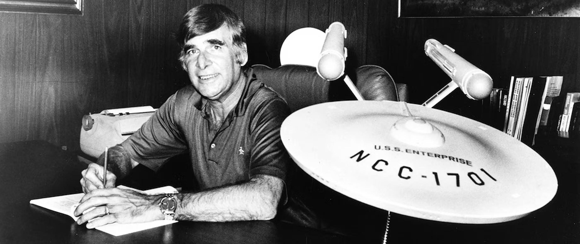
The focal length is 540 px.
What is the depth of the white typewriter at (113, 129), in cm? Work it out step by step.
Edge pixels: (81, 150), (151, 106)
Actual size ≈ 31.3 cm
Size in the image = √((151 − 81)² + (150 − 106)²) = 83 px
Distance = focal length × actual size ÷ size in the image = 540 × 31.3 ÷ 83 = 203.6 cm
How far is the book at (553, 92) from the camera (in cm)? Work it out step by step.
Edge pixels: (553, 75), (545, 124)
Actual size ≈ 19.6 cm
Size in the image = √((553 − 545)² + (124 − 75)²) = 50 px
Distance = focal length × actual size ÷ size in the image = 540 × 19.6 ÷ 50 = 211.7 cm
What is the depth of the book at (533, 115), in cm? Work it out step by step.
Edge pixels: (541, 76), (525, 144)
Actual size ≈ 26.6 cm
Size in the image = √((541 − 525)² + (144 − 76)²) = 70 px
Distance = focal length × actual size ÷ size in the image = 540 × 26.6 ÷ 70 = 205.2 cm
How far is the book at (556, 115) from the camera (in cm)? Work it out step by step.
Edge pixels: (558, 96), (551, 132)
Actual size ≈ 14.9 cm
Size in the image = √((558 − 551)² + (132 − 96)²) = 37 px
Distance = focal length × actual size ÷ size in the image = 540 × 14.9 ÷ 37 = 217.5 cm
